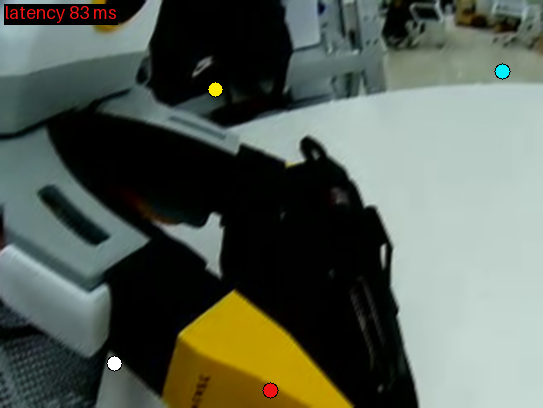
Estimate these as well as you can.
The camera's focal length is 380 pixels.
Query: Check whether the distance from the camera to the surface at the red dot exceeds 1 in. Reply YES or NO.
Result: YES
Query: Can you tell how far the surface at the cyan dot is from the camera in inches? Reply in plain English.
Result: That's 99.1 in.
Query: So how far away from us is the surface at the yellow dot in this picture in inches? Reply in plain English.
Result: Looks like 41.7 in.
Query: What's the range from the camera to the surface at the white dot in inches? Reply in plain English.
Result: 7.4 in.
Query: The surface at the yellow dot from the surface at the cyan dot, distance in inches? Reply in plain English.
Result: Roughly 99.0 in.
